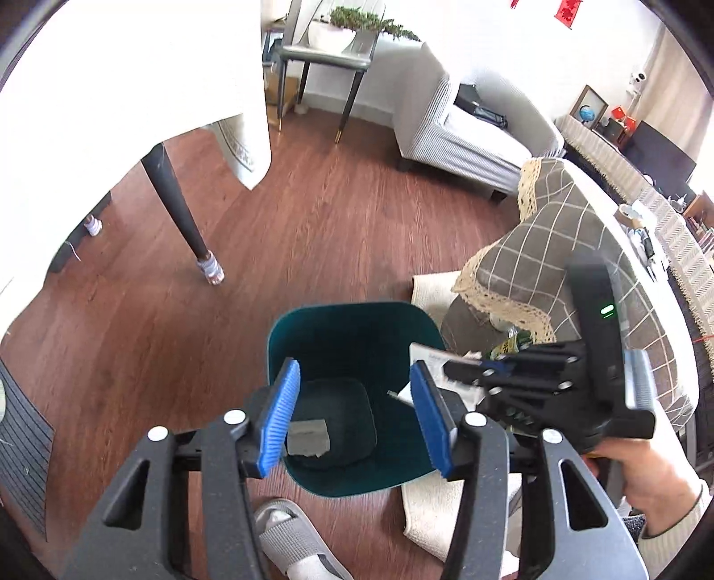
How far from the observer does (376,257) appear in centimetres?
80.3

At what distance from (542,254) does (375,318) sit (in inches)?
9.46

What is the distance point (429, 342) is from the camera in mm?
367

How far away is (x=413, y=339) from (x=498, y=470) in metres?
0.35

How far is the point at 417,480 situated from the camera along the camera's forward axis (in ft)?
1.54

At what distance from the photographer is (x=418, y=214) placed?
98.8 centimetres

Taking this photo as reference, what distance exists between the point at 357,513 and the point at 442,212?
105.3 centimetres

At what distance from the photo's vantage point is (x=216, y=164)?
882 millimetres

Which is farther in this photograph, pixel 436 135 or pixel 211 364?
pixel 436 135

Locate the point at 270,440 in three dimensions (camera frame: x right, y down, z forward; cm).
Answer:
(-2.6, 4.4, 7.3)

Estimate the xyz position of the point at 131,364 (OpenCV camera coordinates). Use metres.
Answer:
(-0.502, 0.156, 0.452)

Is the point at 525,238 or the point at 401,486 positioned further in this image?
the point at 401,486

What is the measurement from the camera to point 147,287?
559mm

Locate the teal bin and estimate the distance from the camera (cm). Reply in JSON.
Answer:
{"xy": [286, 330], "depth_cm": 32.8}

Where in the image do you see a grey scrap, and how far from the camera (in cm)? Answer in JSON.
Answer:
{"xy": [308, 440], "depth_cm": 44.5}

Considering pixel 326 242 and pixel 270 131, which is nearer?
pixel 326 242

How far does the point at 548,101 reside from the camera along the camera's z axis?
42.06 inches

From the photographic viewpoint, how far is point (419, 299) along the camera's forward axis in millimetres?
705

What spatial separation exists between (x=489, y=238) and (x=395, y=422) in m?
0.90
